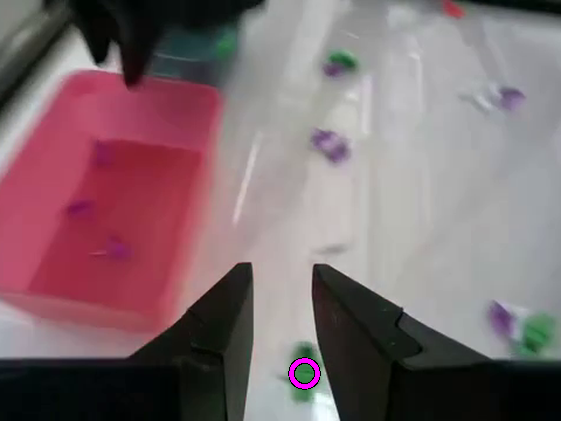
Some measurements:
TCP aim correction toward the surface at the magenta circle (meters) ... right 0.024 / down 0.122
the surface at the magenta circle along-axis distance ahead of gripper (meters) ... 0.095
